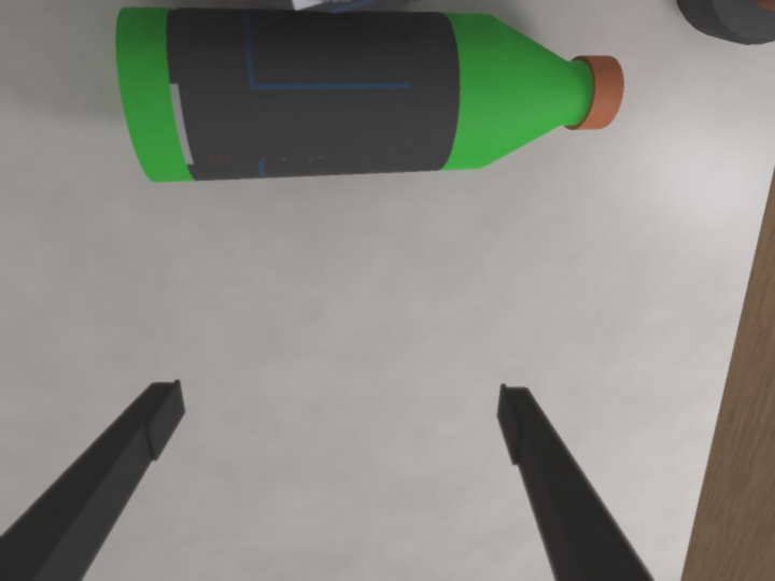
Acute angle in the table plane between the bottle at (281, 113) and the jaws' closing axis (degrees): 1
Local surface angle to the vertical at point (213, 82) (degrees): 65
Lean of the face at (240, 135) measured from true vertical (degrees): 84
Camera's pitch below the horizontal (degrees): 52
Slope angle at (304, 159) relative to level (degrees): 30
